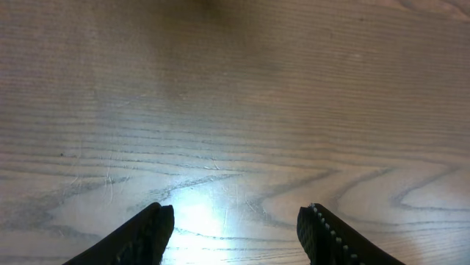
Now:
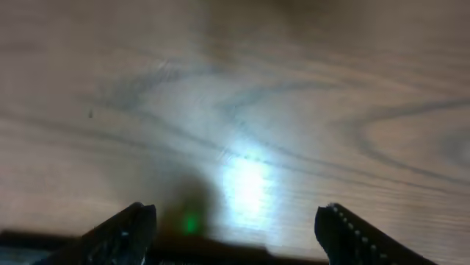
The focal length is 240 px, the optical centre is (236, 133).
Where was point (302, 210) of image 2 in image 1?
out of view
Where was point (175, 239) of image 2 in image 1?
out of view
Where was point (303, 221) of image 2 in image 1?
out of view
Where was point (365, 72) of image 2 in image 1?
[246, 166]
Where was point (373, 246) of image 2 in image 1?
on the gripper
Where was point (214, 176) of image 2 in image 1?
out of view
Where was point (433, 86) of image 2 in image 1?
[297, 168]
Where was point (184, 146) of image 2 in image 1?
hidden
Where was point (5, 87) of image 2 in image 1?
out of view
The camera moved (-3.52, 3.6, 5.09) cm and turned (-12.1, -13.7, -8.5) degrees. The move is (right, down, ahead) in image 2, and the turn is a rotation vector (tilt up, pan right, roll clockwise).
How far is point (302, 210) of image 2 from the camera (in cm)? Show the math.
In image 1: out of view, so can't triangulate
Estimated depth: about 24.6 cm
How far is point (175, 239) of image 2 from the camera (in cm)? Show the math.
In image 1: out of view, so can't triangulate
Estimated depth: about 26.9 cm
